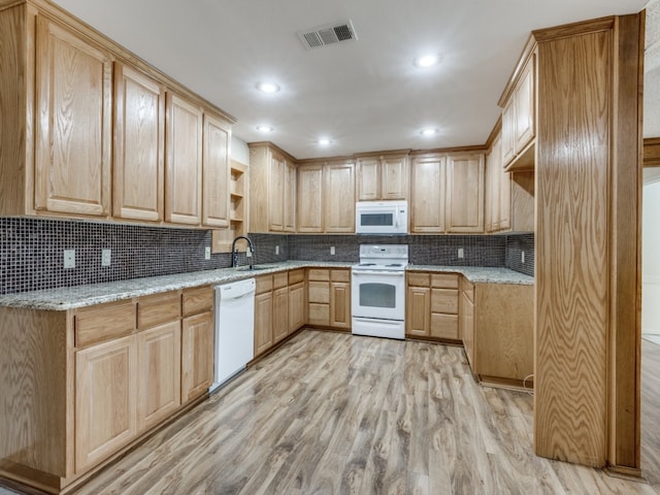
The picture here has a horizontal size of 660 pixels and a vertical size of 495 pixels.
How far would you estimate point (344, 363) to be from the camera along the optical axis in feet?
10.5

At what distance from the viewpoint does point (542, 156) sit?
5.90 ft

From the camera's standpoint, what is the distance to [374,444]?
1.93m

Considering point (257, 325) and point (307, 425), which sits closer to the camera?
point (307, 425)

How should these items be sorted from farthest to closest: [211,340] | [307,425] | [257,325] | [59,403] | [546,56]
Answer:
[257,325] > [211,340] > [307,425] > [546,56] > [59,403]

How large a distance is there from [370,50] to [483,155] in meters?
2.60

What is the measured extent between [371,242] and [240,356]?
2.60 metres

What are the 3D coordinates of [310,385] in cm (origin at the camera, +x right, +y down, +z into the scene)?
(-16, 118, 272)

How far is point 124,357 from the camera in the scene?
177cm

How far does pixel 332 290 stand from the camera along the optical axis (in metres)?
4.33

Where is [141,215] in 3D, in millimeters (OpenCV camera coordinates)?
(-1284, -222, 2166)

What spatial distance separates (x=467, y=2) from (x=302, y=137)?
237 centimetres

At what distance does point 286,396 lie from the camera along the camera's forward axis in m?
2.52

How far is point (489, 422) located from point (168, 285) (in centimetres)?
235

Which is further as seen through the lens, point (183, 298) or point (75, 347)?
point (183, 298)

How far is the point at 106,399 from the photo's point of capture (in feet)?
5.50

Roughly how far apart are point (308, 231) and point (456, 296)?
7.16 feet

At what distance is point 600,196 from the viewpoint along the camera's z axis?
67.7 inches

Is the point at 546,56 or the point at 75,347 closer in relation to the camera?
the point at 75,347

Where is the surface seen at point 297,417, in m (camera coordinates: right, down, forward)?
(-0.23, 1.19, 2.23)

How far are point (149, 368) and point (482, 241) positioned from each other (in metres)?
4.01

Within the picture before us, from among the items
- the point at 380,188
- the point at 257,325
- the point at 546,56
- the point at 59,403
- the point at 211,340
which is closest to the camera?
the point at 59,403

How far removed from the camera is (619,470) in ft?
5.51
